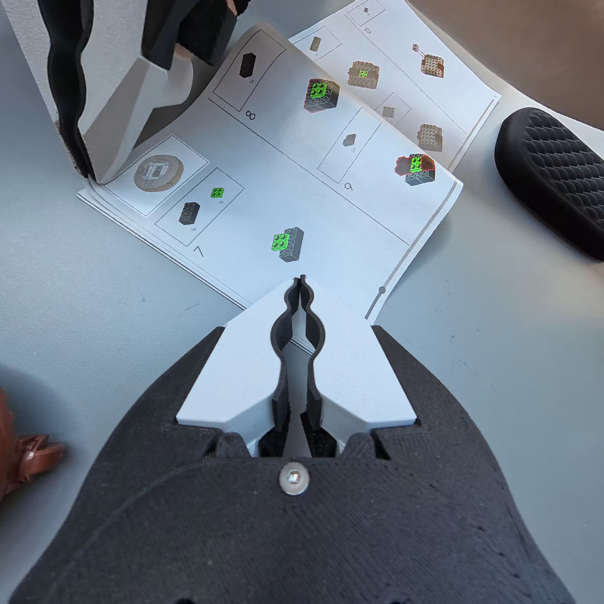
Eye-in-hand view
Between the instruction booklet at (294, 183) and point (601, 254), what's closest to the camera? The instruction booklet at (294, 183)
